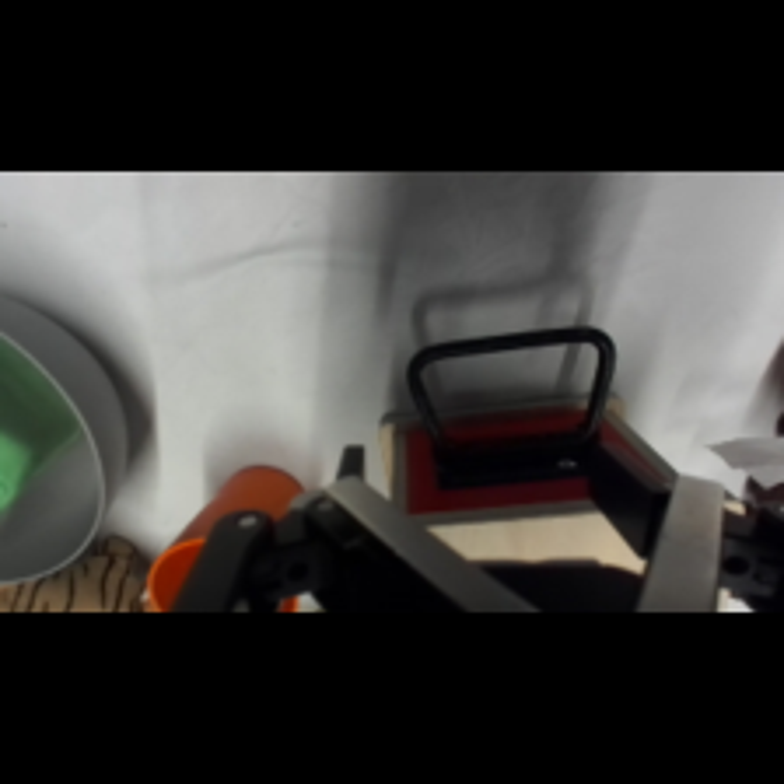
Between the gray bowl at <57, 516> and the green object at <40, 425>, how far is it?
About 84 mm.

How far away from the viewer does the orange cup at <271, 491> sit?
About 266 mm.

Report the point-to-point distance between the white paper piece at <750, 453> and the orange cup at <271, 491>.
About 274 mm.

